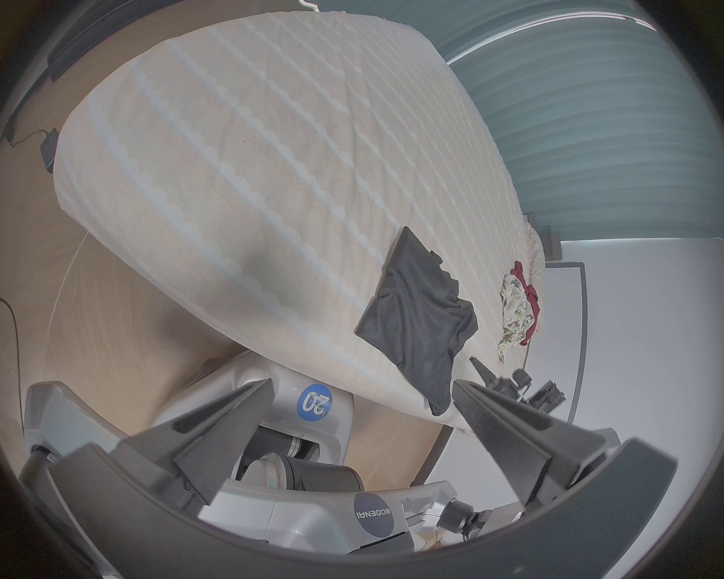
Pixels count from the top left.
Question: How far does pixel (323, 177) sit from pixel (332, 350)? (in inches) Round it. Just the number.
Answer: 10

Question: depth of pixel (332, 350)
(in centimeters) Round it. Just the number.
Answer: 26

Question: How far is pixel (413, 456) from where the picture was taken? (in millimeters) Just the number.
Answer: 1372

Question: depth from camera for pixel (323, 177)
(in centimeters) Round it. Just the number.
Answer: 25

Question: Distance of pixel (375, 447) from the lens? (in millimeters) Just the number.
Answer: 1139

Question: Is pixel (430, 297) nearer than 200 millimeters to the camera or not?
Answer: No.

